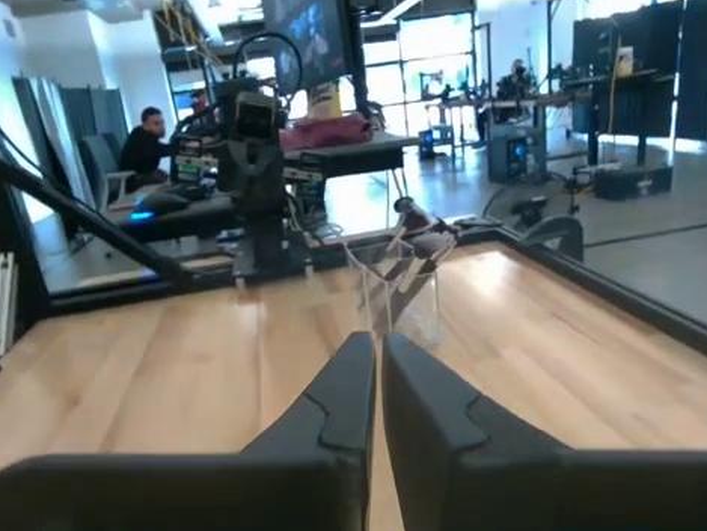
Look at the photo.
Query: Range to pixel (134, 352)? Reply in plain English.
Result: Pixel (134, 352) has a depth from the camera of 0.568 meters.
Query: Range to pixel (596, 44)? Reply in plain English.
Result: Pixel (596, 44) has a depth from the camera of 4.139 meters.
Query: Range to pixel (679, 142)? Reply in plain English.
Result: Pixel (679, 142) has a depth from the camera of 4.582 meters.
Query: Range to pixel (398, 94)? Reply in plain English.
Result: Pixel (398, 94) has a depth from the camera of 4.621 meters.
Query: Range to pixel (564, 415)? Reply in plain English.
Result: Pixel (564, 415) has a depth from the camera of 0.380 meters.
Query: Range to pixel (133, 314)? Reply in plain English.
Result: Pixel (133, 314) has a depth from the camera of 0.680 meters.
